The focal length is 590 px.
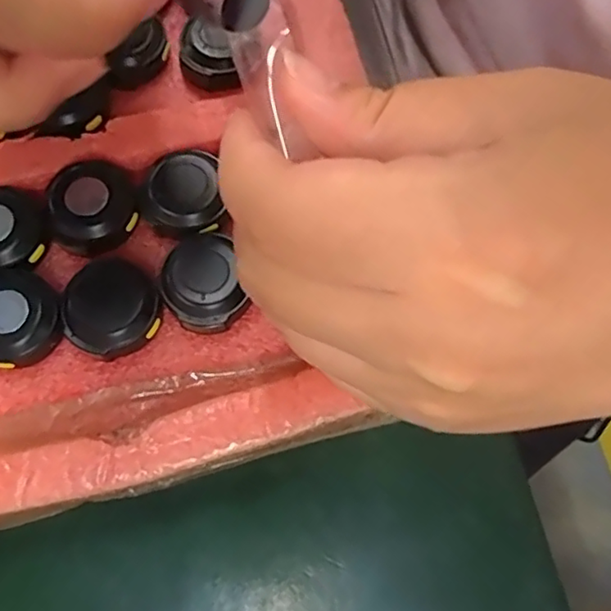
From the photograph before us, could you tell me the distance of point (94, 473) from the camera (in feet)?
0.520

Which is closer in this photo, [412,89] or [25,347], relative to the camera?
[412,89]

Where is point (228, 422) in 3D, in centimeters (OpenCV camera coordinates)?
(-2.2, 3.3, 16.6)

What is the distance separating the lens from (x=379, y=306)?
0.110m

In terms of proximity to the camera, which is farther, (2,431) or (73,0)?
(2,431)

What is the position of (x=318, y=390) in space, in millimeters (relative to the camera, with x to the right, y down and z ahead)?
(4, 25, 170)

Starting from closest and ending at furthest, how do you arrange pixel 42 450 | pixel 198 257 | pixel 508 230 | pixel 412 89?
pixel 508 230 → pixel 412 89 → pixel 42 450 → pixel 198 257

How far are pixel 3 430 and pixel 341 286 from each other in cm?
12.0

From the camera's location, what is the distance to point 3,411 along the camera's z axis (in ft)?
0.574

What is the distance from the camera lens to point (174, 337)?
186 millimetres

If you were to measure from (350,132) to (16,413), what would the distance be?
5.02 inches

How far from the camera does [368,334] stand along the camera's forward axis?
0.381ft

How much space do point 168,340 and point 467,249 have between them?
0.114m

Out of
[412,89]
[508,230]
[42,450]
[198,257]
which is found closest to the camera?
[508,230]

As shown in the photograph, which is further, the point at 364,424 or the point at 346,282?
the point at 364,424

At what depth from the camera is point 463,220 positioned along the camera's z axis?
0.098m

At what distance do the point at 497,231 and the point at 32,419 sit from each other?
0.469 feet

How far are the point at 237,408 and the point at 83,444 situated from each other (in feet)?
0.146

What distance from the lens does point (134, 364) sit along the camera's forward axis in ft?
0.601

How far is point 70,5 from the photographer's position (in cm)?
11.3

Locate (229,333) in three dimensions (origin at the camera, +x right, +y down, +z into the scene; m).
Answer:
(-0.024, 0.009, 0.188)

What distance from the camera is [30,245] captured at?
18.5 cm

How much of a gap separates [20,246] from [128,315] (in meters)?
0.044
